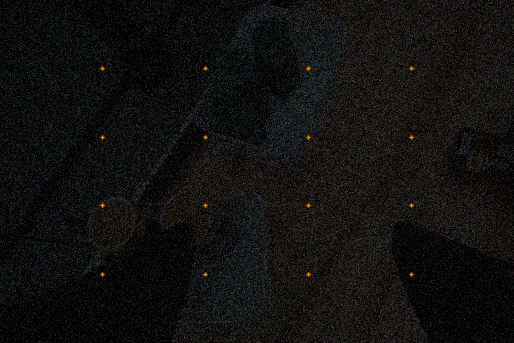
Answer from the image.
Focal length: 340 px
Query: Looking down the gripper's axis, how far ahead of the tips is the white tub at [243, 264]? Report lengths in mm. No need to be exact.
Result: 255
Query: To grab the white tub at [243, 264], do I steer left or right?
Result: left
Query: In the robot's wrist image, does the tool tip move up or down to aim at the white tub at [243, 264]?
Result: down
